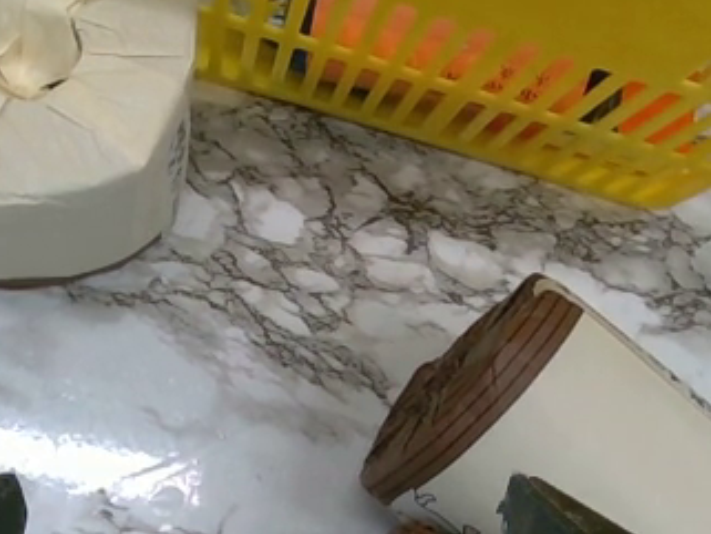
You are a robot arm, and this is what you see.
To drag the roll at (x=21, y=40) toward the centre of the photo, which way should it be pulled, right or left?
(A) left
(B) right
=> (B) right
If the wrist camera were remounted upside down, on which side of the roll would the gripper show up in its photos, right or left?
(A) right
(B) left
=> (B) left
